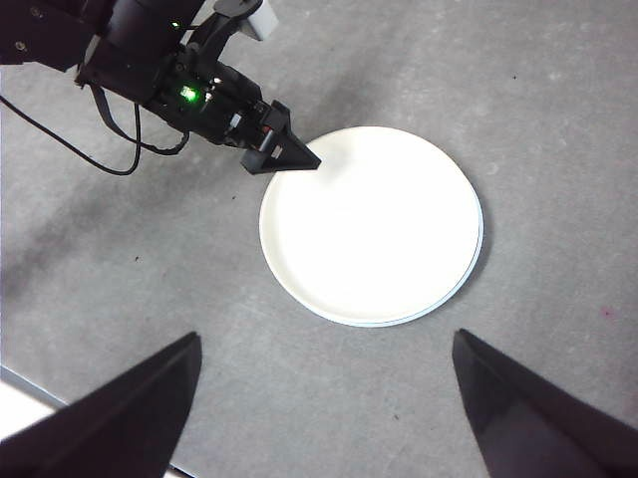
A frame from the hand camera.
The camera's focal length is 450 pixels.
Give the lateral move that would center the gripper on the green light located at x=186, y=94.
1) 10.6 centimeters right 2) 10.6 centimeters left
2
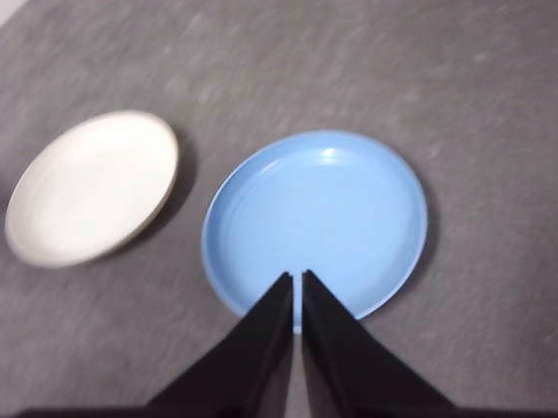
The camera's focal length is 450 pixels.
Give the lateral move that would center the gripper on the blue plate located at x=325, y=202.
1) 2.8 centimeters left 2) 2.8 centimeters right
2
